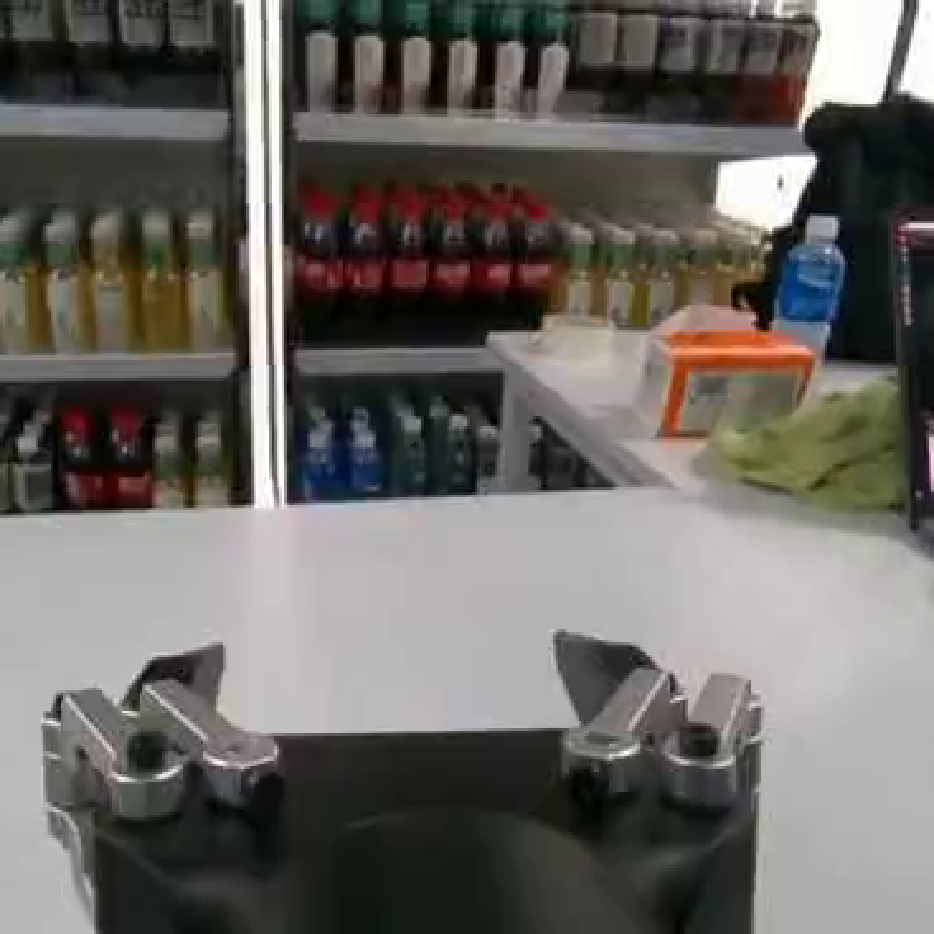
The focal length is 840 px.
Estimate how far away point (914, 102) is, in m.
1.223
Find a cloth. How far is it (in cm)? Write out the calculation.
Position in the image: (826, 455)
Edges: (801, 410), (828, 506)
Apparent span = sqrt((828 - 801)^2 + (506 - 410)^2) = 100 px
Actual span: about 8.6 cm
Depth = focal length * actual span / apparent span = 840 * 8.6 / 100 = 72.2 cm
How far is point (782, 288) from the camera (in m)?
0.965
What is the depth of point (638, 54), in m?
1.322
